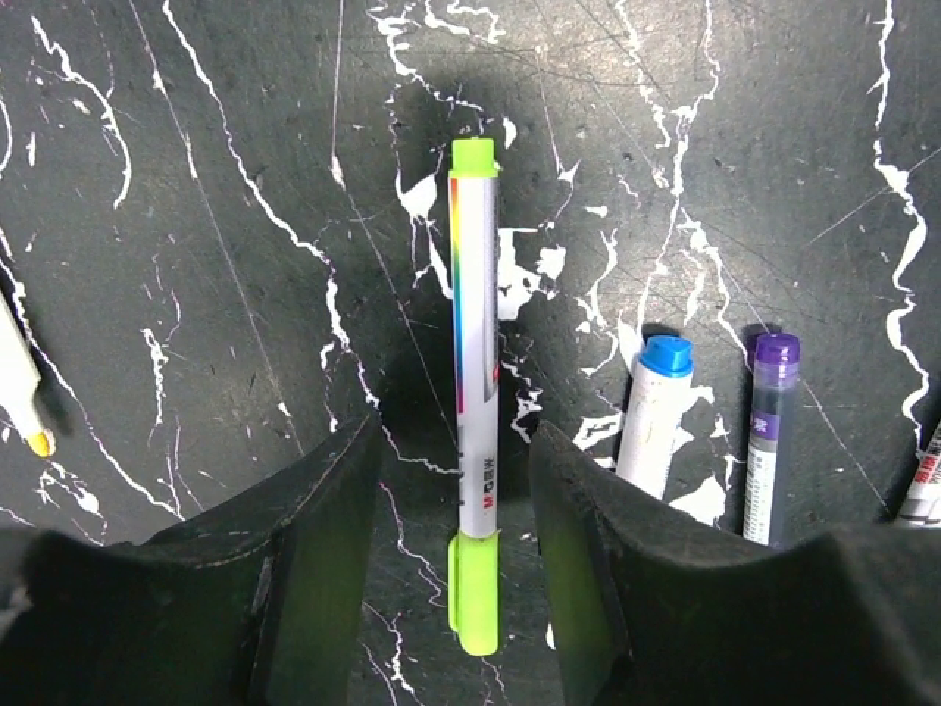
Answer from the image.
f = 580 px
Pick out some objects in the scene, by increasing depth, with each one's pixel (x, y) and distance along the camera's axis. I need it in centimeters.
green and white highlighter: [472, 191], 12.2 cm
white marker blue cap: [671, 356], 13.3 cm
purple marker: [777, 358], 13.4 cm

